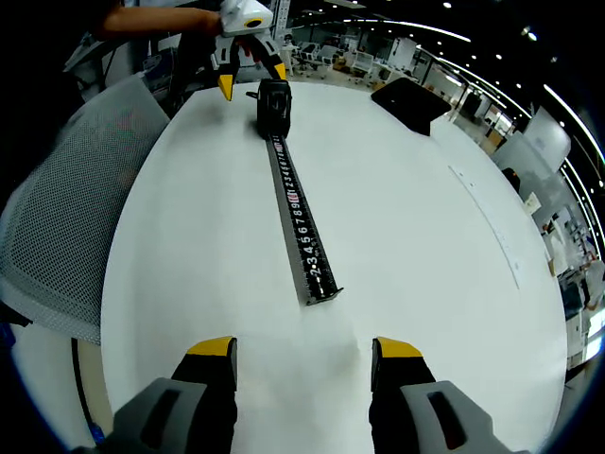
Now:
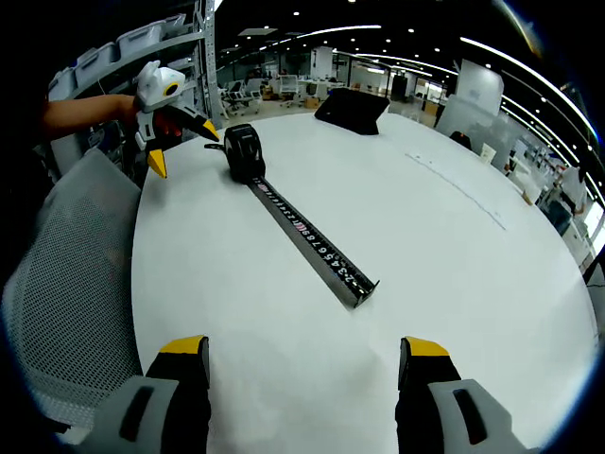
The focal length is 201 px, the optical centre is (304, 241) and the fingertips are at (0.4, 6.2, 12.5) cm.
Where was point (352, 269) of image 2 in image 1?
[323, 263]
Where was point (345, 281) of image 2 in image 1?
[309, 273]
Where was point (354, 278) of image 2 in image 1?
[320, 273]
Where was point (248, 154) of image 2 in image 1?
[273, 110]
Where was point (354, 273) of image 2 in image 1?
[323, 268]
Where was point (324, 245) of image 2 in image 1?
[307, 225]
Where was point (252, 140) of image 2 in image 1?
[282, 97]
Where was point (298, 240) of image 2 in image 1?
[283, 211]
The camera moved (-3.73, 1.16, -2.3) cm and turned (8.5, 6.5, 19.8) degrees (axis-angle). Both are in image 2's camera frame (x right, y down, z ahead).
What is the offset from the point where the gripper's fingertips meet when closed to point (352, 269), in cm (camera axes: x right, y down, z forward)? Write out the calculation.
Same point in image 1: (323, 263)
Lens distortion: small
With the camera's turn undone = (323, 263) rotated by (-8.5, -6.5, -19.8) degrees = (312, 289)
Disparity in x = 312 − 352 = -40 px
Pixels from centre = 312 − 304 = 8 px
Depth = (focal length × move right − pixels from centre × move ahead) / disparity = (201 × (-3.73) − 8 × (-2.3)) / (-40) = (-749.73 − (-18.4)) / (-40) = -731.33 / (-40) = 18.3 cm
Right of the camera ≈ 4.5 cm
Down from the camera ≈ 2.7 cm
Offset = (right, down, depth) − fingertips = (4.5, 2.7, 18.3) − (0.4, 6.2, 12.5) = (4.1, -3.5, 5.8) cm
Would the fingertips close on that exact spot? no
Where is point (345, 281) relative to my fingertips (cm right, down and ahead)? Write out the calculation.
Same point in image 1: (309, 273)
Lens distortion: small
With the camera's turn undone = (309, 273) rotated by (-8.5, -6.5, -19.8) degrees = (303, 304)
Disparity in x = 303 − 345 = -42 px
Pixels from centre = 303 − 304 = -1 px
Depth = (focal length × move right − pixels from centre × move ahead) / disparity = (201 × (-3.73) − (-1) × (-2.3)) / (-42) = (-749.73 − 2.3) / (-42) = -752.03 / (-42) = 17.9 cm
Right of the camera ≈ 3.8 cm
Down from the camera ≈ 3.7 cm
Offset = (right, down, depth) − fingertips = (3.8, 3.7, 17.9) − (0.4, 6.2, 12.5) = (3.4, -2.5, 5.4) cm
Would the fingertips close on that exact spot? no
